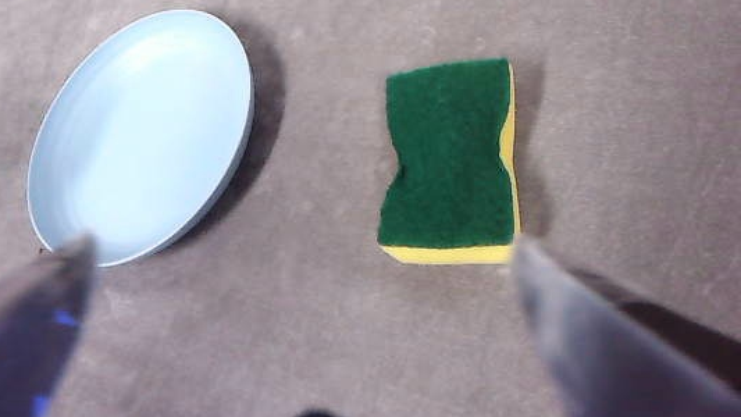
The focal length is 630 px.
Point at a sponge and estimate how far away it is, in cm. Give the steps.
Location: (449, 210)
Endpoints: (449, 64), (449, 263)
Size in pixels = 263 - 64 = 199 px
Physical size ≈ 10.3 cm
Depth = focal length × physical size / size in pixels = 630 × 10.3 / 199 = 32.6 cm
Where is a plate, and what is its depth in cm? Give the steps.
Location: (143, 134)
Endpoints: (84, 232), (216, 18)
Size in pixels = √((216 - 84)² + (232 - 18)²) = 251 px
Physical size ≈ 18.3 cm
Depth = focal length × physical size / size in pixels = 630 × 18.3 / 251 = 45.9 cm
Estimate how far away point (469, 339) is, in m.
0.305
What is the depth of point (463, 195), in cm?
30.3
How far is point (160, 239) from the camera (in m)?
0.421
